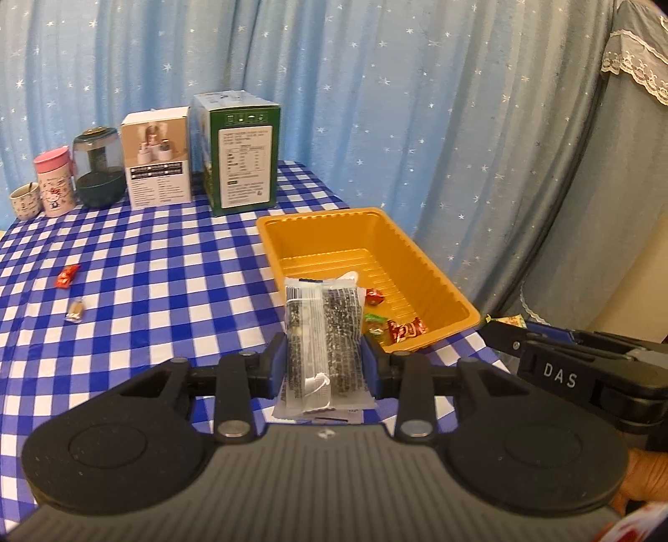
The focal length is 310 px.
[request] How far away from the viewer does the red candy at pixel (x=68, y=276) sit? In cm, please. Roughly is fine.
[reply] 35 centimeters
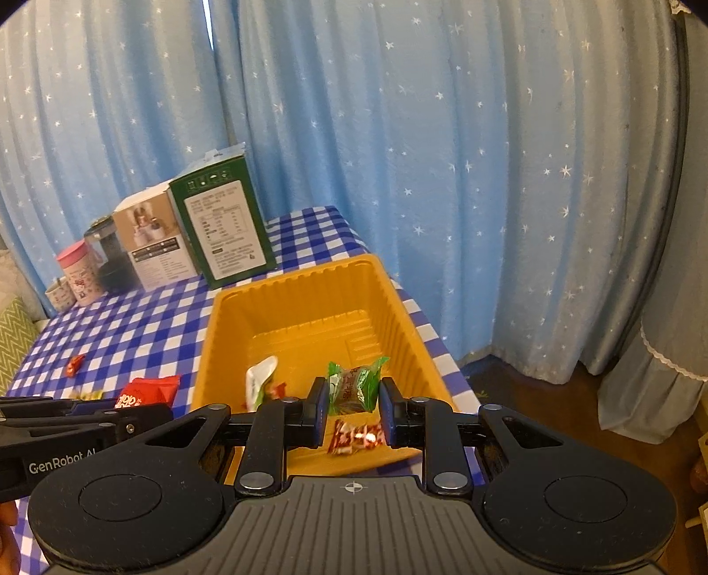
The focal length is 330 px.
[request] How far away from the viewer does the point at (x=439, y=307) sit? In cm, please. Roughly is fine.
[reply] 101 centimeters
